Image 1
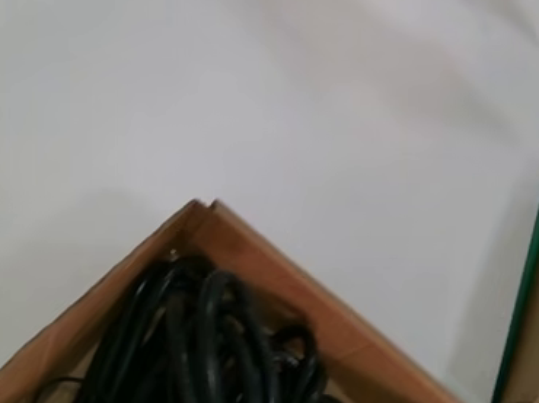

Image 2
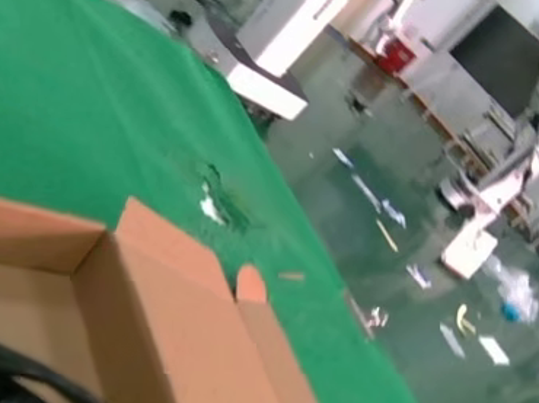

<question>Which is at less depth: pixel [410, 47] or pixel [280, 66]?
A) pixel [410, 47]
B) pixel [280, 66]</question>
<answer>B</answer>
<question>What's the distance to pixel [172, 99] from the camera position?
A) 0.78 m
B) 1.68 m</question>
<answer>A</answer>
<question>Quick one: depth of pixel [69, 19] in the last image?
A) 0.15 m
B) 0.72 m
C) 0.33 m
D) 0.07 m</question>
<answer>B</answer>
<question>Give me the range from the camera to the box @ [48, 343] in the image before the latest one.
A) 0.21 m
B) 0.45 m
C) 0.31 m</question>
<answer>A</answer>
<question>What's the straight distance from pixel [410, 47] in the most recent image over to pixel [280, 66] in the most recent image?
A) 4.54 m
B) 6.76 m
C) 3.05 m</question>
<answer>A</answer>
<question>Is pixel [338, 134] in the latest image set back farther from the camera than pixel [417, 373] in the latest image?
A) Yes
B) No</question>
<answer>A</answer>
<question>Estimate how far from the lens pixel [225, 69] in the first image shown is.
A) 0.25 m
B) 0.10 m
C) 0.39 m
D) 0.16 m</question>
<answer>C</answer>
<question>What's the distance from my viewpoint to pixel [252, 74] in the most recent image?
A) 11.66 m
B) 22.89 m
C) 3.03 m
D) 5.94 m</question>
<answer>C</answer>
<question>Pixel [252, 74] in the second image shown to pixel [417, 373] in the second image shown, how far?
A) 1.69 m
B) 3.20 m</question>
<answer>A</answer>
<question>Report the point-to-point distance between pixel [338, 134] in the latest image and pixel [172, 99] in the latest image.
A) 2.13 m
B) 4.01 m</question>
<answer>B</answer>
